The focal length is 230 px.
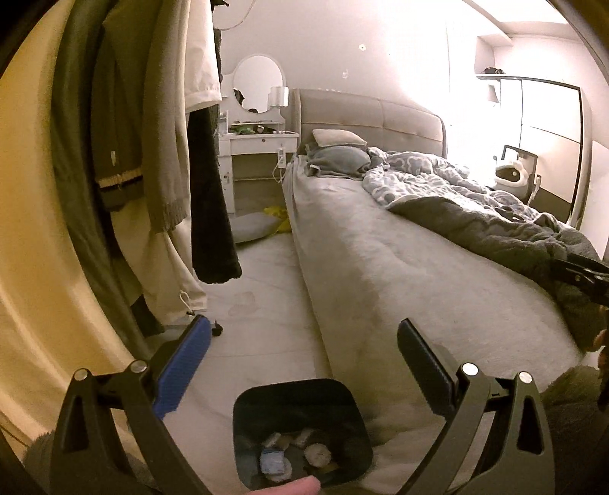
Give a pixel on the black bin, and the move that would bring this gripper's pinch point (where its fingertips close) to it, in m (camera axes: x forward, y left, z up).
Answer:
[301, 430], offset (0.356, 0.002, -0.436)

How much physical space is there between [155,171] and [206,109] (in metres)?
0.284

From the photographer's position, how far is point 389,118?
1703mm

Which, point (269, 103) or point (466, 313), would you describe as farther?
point (269, 103)

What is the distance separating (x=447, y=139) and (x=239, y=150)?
2065mm

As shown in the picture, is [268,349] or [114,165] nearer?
[114,165]

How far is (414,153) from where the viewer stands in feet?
4.822

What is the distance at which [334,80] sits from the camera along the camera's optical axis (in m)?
1.616

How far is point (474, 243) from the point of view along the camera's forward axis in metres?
0.516

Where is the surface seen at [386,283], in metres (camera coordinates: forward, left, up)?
(0.445, -0.169, -0.064)

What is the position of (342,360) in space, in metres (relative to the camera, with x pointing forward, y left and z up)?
(0.528, -0.099, -0.269)

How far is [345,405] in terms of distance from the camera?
14.94 inches

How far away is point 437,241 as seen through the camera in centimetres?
58.3

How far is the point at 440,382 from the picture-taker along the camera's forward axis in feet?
0.208

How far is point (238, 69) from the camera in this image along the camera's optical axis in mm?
1431

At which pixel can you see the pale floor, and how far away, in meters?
(259, 328), 0.869 meters

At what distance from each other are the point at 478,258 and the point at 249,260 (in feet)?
3.649

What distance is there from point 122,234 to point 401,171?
1.662 m

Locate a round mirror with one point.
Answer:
(259, 87)
